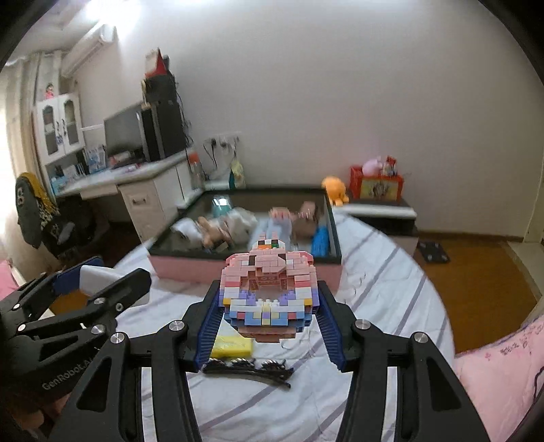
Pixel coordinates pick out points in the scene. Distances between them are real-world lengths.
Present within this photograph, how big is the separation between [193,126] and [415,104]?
1.563 metres

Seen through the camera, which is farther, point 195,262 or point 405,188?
point 405,188

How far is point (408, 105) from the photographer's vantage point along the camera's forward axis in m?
0.962

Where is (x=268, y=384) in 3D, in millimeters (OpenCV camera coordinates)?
(1, 146, 164)

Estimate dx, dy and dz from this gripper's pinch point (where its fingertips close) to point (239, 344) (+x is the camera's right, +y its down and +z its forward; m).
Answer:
(-0.030, 0.081, 0.068)

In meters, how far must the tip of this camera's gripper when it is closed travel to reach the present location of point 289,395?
0.120

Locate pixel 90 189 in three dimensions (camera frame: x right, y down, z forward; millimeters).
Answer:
(-1243, -303, 1062)

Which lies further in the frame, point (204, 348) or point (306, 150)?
point (306, 150)

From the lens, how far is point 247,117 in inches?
48.04

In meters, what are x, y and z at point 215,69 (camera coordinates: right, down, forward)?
(-0.350, -1.085, 1.048)

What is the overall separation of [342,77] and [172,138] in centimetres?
114.1

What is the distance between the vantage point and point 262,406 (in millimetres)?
144

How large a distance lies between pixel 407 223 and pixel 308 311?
4.116 ft

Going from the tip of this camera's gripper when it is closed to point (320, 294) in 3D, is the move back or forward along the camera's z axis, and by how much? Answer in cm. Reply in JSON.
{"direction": "back", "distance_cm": 2.8}

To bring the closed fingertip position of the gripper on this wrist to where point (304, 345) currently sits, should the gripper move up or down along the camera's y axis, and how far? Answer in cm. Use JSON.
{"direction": "down", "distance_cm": 8.4}

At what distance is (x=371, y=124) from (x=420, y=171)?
0.520 metres

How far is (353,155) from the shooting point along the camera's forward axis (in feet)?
4.062

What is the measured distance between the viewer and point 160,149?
3.553 feet

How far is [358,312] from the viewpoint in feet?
0.736

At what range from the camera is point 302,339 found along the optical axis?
0.206 metres

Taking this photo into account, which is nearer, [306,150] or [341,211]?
[341,211]

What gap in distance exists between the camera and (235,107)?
3.910 feet

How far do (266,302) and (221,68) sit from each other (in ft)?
4.902

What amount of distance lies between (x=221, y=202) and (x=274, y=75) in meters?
1.132

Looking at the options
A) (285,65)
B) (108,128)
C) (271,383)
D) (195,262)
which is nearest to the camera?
(271,383)

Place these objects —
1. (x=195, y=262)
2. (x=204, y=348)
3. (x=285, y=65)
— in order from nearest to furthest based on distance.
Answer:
1. (x=204, y=348)
2. (x=195, y=262)
3. (x=285, y=65)

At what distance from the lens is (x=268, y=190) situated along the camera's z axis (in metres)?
0.444
